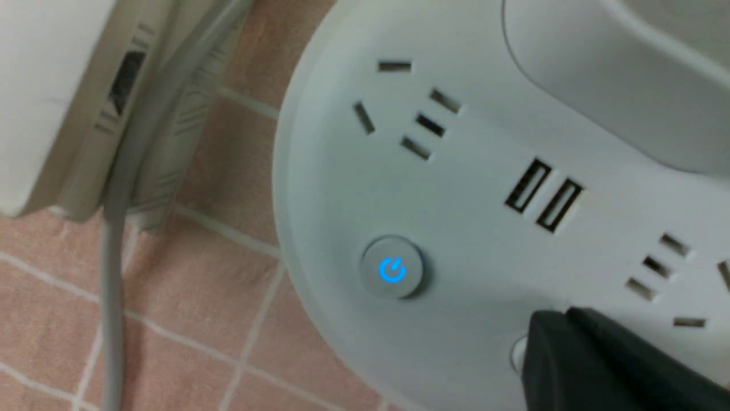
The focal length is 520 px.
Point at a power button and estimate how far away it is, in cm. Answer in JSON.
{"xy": [391, 264], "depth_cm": 12.7}
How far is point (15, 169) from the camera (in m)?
0.13
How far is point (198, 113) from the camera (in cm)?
15.5
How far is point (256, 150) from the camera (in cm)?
15.6
